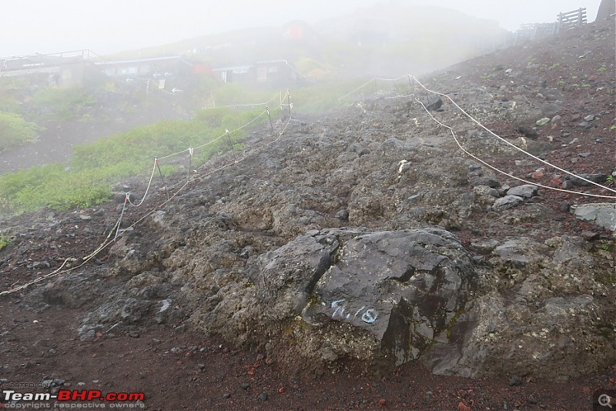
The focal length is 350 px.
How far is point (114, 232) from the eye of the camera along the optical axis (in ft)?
27.1

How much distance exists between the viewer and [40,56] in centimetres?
3453

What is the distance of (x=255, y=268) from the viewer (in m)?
5.66

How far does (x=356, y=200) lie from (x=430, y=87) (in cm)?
1234

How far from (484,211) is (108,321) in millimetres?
6555

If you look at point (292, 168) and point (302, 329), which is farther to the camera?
point (292, 168)

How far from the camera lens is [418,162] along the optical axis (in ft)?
27.1

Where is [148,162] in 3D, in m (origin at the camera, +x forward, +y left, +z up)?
(14.98, 6.81, 1.86)

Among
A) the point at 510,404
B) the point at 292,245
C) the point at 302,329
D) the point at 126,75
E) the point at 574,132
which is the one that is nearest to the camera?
the point at 510,404

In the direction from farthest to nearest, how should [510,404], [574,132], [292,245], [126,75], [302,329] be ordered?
[126,75] > [574,132] > [292,245] > [302,329] > [510,404]

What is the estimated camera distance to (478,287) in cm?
450

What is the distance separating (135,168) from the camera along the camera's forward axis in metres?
14.1

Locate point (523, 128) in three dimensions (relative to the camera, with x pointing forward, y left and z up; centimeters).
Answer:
(880, -543, 192)

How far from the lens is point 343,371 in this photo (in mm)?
4152

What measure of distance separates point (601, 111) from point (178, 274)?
10540 millimetres

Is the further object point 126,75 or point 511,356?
point 126,75

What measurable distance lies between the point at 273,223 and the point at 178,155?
1030 centimetres

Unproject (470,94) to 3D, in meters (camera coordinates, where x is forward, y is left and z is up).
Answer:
(12.41, -5.77, 3.94)

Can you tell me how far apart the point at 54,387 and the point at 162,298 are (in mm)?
2017

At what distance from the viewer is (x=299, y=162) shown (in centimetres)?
966

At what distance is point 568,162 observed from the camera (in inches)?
274

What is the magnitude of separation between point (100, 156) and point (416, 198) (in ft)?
50.1

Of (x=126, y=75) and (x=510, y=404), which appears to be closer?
(x=510, y=404)
